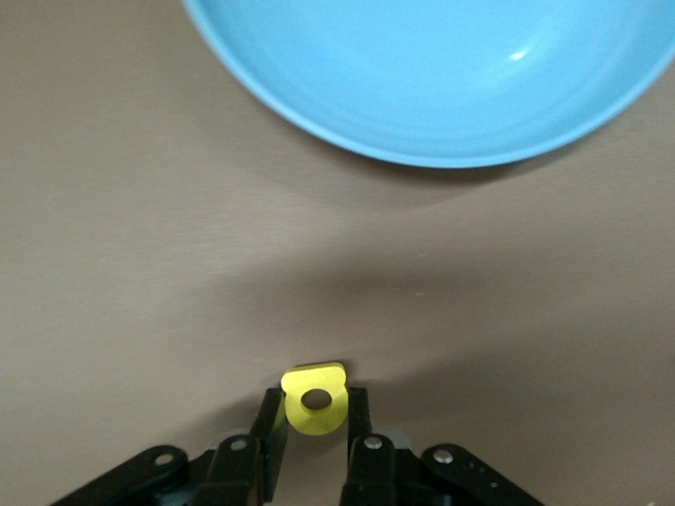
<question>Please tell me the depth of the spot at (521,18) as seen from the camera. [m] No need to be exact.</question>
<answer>0.17 m</answer>
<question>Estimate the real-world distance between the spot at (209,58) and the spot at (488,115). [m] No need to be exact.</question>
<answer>0.12 m</answer>
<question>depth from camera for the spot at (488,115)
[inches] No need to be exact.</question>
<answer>6 in</answer>
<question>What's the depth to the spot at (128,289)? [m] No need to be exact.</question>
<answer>0.16 m</answer>
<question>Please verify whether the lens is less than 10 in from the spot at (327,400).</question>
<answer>yes</answer>
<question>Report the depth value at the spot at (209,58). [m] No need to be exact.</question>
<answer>0.17 m</answer>
